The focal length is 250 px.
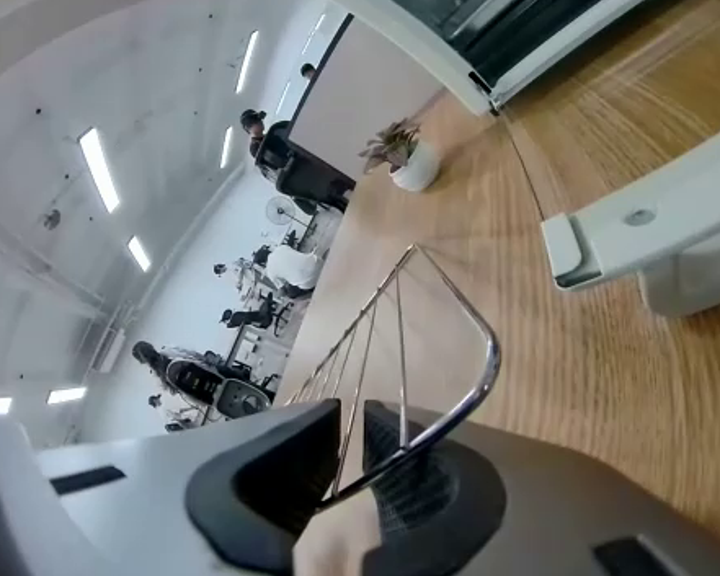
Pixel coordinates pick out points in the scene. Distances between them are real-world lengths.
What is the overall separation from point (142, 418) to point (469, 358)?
5483 millimetres

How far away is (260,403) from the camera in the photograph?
6.194 ft

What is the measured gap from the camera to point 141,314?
3659mm

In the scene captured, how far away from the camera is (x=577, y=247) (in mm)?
58

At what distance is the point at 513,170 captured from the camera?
0.163 meters

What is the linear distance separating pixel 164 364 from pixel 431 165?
217.6 centimetres

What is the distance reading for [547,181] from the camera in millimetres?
131

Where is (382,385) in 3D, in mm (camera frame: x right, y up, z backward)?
(18, -76, -184)

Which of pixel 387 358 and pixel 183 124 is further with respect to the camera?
pixel 183 124

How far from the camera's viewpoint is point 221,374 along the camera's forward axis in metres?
1.792

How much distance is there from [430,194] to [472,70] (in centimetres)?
13.3

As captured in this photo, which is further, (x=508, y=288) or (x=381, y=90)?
(x=381, y=90)

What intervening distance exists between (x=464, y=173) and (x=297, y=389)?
0.332 m

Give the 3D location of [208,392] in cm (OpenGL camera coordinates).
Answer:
(-118.6, -82.9, -166.9)

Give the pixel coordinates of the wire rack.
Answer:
(438, 332)

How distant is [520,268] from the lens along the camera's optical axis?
128 millimetres

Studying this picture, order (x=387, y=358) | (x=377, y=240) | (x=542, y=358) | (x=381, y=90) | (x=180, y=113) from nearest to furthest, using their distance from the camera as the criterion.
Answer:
(x=542, y=358) < (x=387, y=358) < (x=377, y=240) < (x=381, y=90) < (x=180, y=113)

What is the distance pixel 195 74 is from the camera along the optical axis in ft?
8.253
